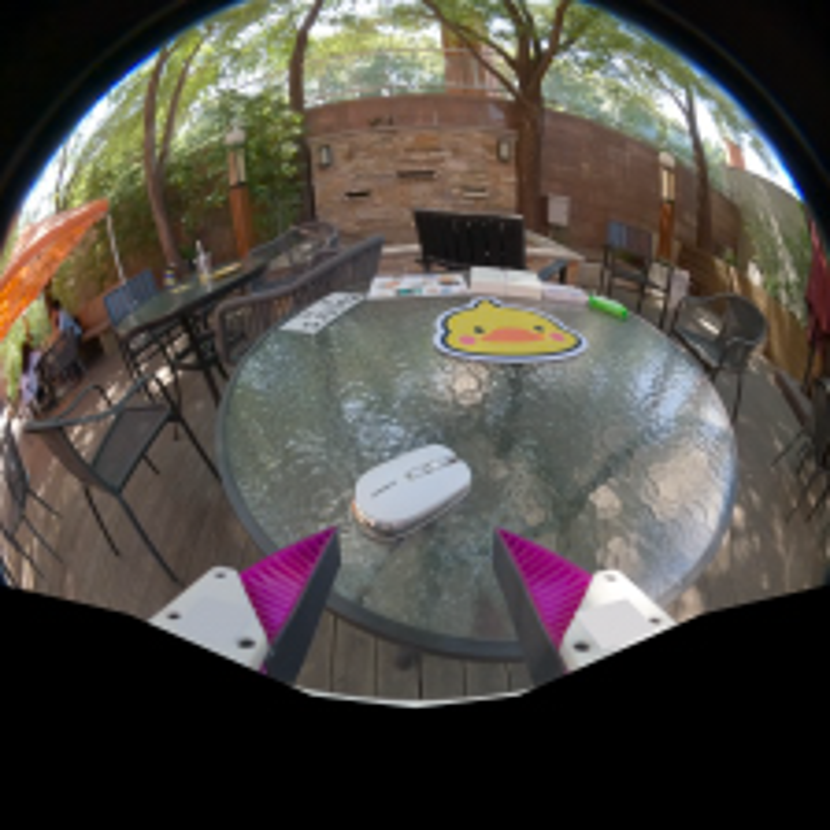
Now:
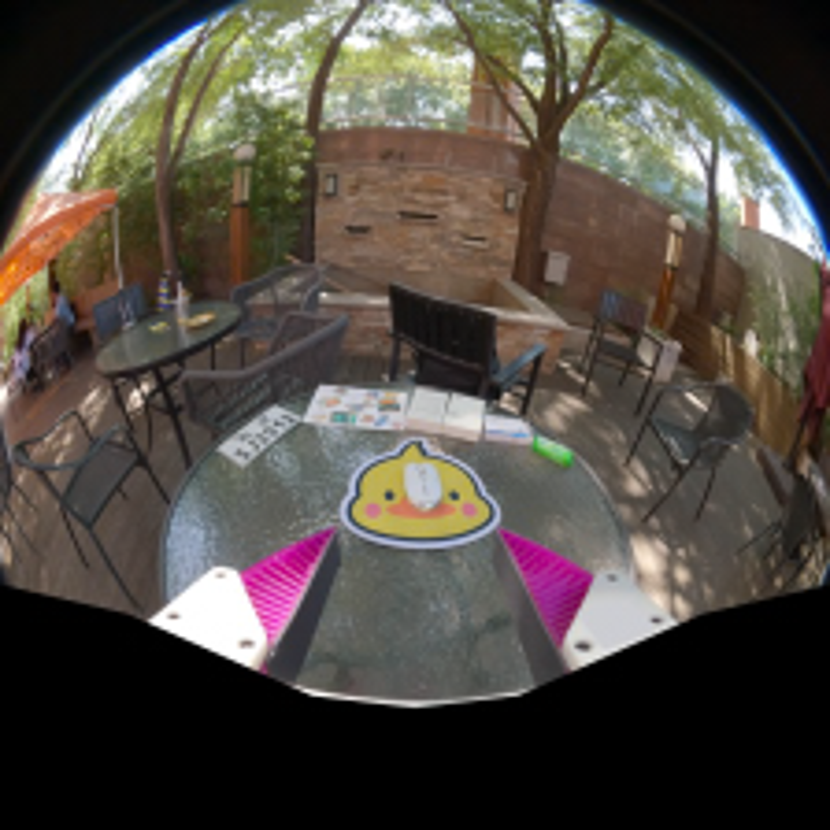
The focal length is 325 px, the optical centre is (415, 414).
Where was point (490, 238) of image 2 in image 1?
[490, 188]
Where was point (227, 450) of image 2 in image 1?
[293, 325]
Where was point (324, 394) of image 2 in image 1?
[381, 281]
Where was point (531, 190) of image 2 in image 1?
[523, 139]
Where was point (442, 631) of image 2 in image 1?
[580, 424]
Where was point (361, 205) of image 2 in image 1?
[358, 171]
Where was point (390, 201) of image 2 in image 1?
[387, 164]
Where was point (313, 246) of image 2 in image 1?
[315, 216]
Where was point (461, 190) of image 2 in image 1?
[454, 146]
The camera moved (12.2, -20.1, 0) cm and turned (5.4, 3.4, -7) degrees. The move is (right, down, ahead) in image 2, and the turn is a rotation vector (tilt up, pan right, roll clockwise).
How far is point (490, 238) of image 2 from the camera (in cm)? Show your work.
In image 1: (490, 188)
Lens distortion: too large to triangulate
Depth: about 362.8 cm
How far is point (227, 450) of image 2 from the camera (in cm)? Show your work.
In image 1: (293, 325)
Lens distortion: too large to triangulate
Depth: about 53.7 cm
